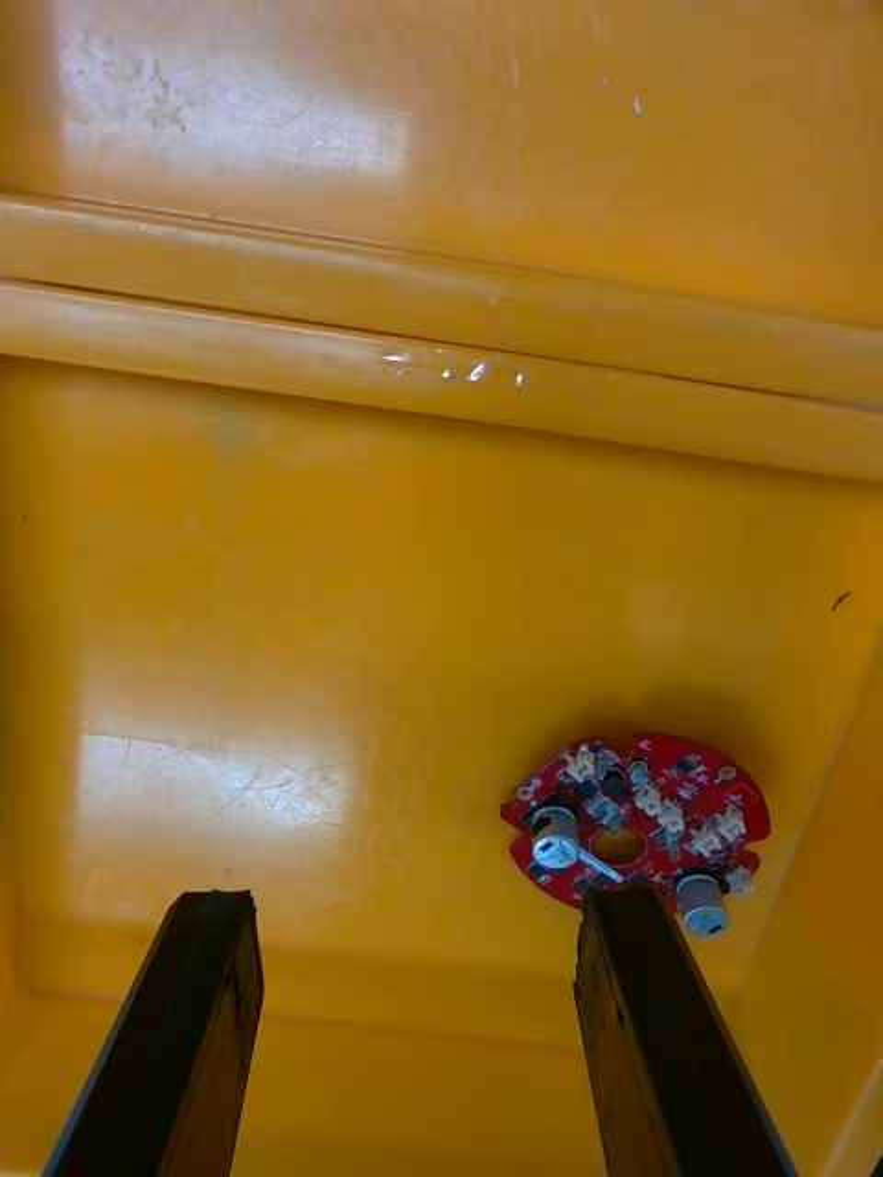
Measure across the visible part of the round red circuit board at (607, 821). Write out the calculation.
Physical size ≈ 9.2 cm
Endpoints: (506, 821), (769, 821)
Size in pixels = 769 − 506 = 263 px
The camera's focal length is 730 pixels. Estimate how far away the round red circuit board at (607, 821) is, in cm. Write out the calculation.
Distance from the camera = focal length × physical size ÷ size in pixels = 730 × 9.2 ÷ 263 = 25.5 cm
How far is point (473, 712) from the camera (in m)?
0.255
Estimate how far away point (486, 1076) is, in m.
0.303
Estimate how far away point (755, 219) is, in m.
0.201
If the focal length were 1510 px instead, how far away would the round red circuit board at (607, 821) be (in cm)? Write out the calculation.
Distance from the camera = focal length × physical size ÷ size in pixels = 1510 × 9.2 ÷ 263 = 52.8 cm
